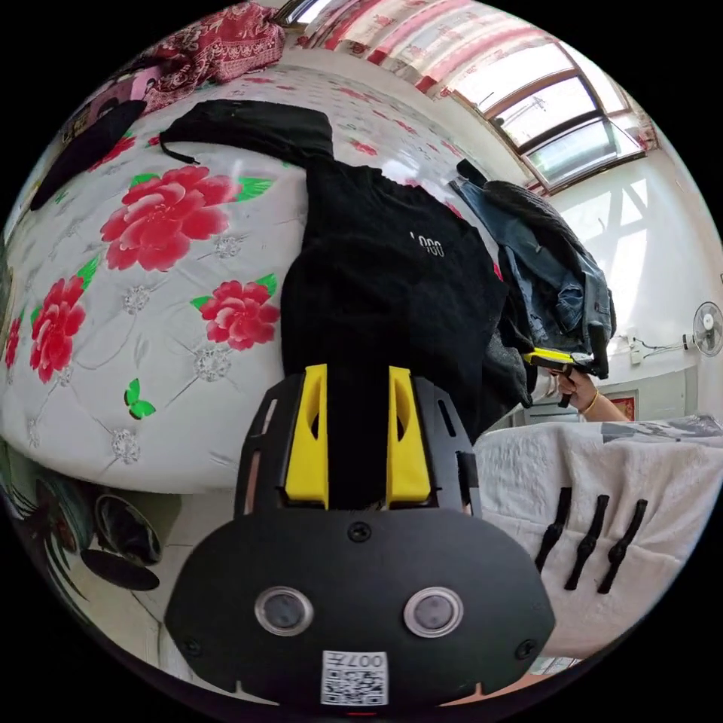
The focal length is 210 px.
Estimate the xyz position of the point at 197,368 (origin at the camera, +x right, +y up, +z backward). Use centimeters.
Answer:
(-14.6, -0.2, -14.9)

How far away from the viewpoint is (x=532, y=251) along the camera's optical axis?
550 millimetres

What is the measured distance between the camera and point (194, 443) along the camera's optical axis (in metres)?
0.14

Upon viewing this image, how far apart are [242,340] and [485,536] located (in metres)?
0.21

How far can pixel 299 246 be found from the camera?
225 mm

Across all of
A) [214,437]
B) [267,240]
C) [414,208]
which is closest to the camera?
[214,437]

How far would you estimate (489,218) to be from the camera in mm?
600

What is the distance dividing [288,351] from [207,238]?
0.17 meters

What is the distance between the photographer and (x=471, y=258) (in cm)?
38.4

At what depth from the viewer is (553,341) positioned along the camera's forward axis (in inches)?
22.12

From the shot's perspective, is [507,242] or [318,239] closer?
[318,239]

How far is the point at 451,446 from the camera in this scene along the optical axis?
7.5cm

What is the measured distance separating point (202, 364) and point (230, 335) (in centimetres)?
3.7

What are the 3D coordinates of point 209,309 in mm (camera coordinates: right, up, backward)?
(-149, 55, -165)

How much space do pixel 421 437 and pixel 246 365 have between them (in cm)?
16.2

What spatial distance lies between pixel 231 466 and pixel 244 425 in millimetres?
41

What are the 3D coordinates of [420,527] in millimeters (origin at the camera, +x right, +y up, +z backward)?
(15, -43, -46)

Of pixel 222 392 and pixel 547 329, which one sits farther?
pixel 547 329

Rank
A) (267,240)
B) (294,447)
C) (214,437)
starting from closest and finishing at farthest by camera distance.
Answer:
(294,447) → (214,437) → (267,240)

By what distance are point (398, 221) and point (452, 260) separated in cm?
12.4

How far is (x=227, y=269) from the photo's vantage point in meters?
0.18

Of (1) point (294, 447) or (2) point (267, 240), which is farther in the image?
(2) point (267, 240)

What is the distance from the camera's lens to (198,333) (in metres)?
0.15
